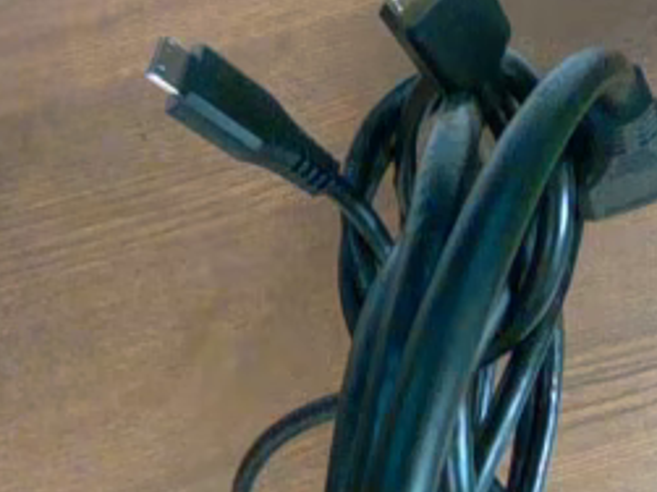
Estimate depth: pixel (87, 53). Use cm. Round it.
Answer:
About 52 cm from the camera.
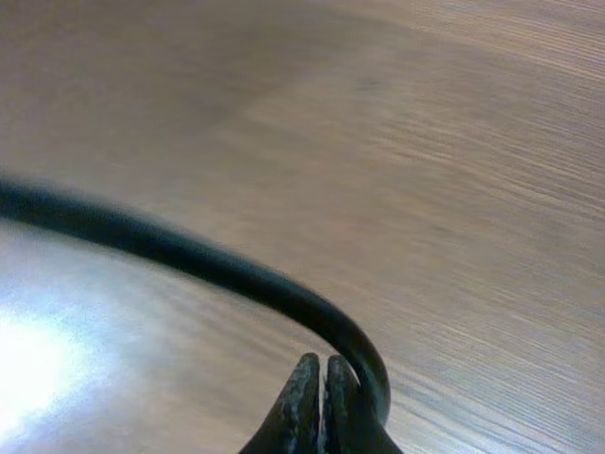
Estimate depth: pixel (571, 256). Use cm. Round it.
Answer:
About 27 cm from the camera.
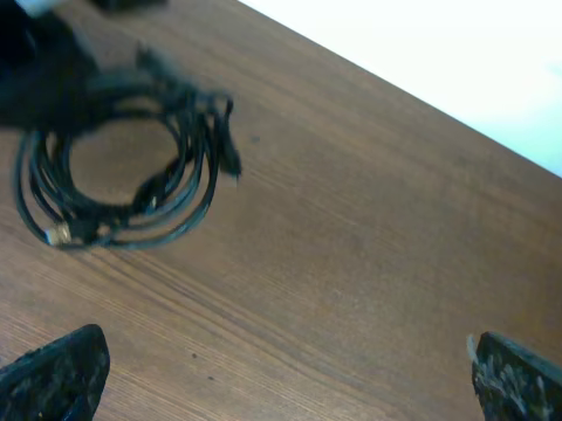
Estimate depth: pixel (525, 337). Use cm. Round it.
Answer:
About 45 cm from the camera.
